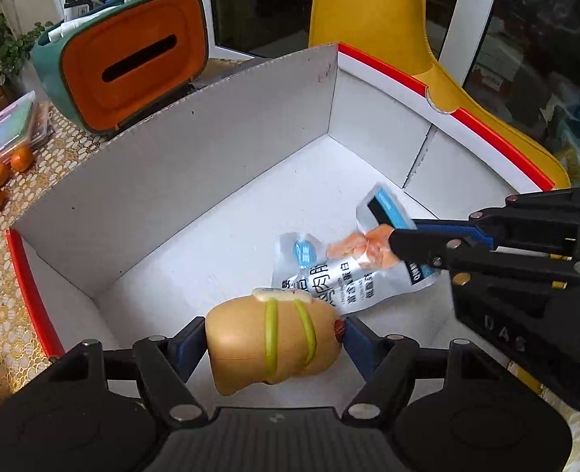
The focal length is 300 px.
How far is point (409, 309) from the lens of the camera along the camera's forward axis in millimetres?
212

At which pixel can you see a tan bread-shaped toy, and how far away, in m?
(271, 344), 0.123 m

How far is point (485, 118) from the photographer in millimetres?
421

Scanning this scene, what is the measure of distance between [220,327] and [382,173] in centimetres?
22.1

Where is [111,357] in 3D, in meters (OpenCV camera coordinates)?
(-0.060, 0.041, 0.084)

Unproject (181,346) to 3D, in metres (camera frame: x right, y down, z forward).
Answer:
(-0.041, 0.042, 0.106)

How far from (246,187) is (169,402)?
221 mm

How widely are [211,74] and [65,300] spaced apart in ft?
1.13

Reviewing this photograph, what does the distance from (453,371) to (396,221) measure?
10.9 cm

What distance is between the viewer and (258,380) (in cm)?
12.5

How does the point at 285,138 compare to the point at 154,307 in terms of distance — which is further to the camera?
the point at 285,138

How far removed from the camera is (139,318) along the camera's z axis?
0.651 feet

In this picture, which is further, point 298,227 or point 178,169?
point 298,227

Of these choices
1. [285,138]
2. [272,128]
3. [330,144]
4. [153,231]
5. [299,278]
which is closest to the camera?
[299,278]

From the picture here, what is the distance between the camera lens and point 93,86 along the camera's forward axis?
0.767 feet

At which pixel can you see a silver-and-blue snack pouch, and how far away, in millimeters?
(343, 258), 179 millimeters

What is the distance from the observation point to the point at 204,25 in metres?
0.30

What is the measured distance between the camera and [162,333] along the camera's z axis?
0.639 ft

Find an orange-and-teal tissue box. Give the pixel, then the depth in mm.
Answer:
(124, 55), 244 mm

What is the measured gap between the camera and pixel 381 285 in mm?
169
